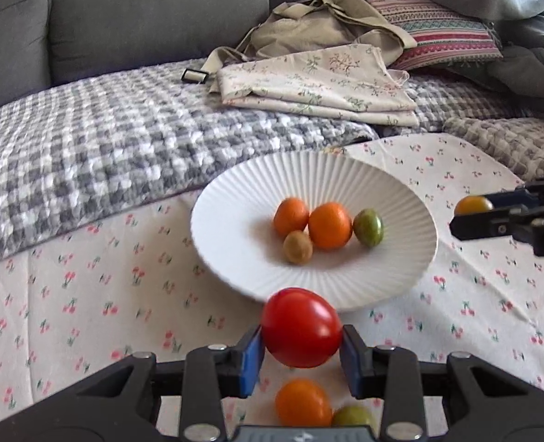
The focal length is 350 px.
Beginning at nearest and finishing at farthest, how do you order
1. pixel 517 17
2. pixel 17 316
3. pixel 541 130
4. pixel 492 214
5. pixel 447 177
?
pixel 492 214 → pixel 17 316 → pixel 447 177 → pixel 541 130 → pixel 517 17

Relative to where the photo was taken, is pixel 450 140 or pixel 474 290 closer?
pixel 474 290

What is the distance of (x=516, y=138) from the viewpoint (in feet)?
1.378

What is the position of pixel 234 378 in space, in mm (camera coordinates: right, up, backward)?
(-12, -47, -95)

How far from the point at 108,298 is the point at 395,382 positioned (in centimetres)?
26.3

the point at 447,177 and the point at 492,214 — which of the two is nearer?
the point at 492,214

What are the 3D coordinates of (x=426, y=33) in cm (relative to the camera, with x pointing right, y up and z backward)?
(31.0, 39.9, -58.8)

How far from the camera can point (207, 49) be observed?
29.69 inches

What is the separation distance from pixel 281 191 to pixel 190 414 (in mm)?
300

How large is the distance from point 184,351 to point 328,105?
38.3 cm

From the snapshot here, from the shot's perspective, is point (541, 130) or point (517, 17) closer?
point (541, 130)

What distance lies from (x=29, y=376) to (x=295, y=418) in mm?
214

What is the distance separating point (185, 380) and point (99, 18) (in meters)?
0.861

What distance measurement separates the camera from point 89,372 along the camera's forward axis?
21.4 cm

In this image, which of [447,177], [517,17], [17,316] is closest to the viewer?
[17,316]

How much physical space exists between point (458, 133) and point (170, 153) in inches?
17.05

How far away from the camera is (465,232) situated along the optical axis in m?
0.194

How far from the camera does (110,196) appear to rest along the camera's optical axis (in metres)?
0.347

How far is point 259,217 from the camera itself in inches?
12.91

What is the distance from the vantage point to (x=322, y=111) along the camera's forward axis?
463 millimetres

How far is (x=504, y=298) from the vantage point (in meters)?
0.260

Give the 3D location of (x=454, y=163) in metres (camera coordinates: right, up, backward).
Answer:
(0.251, 0.085, -0.427)

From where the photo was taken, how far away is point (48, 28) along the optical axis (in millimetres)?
620
